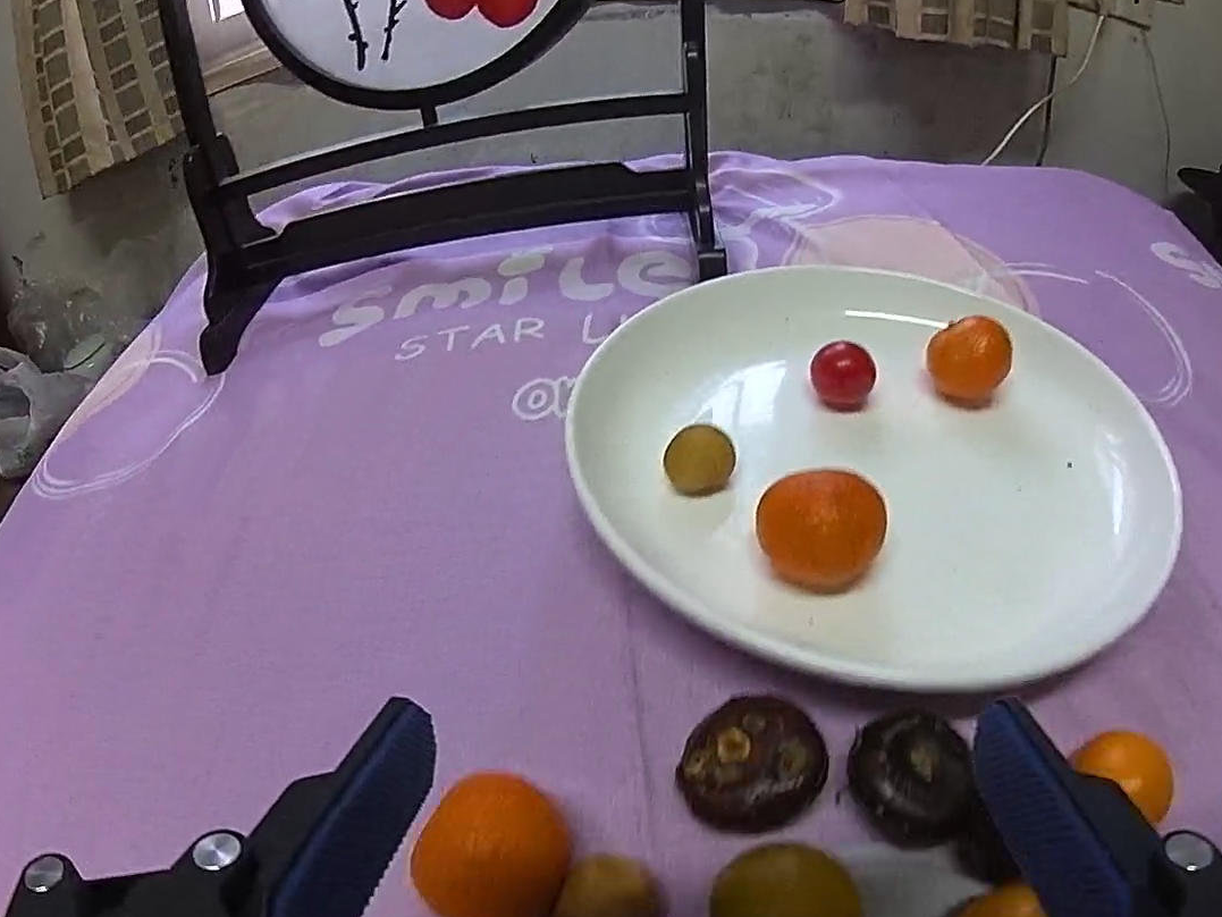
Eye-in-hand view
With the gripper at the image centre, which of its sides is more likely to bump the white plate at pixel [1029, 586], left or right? right
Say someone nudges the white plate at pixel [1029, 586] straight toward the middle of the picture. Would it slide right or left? left
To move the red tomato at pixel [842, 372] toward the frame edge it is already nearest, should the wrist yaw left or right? left
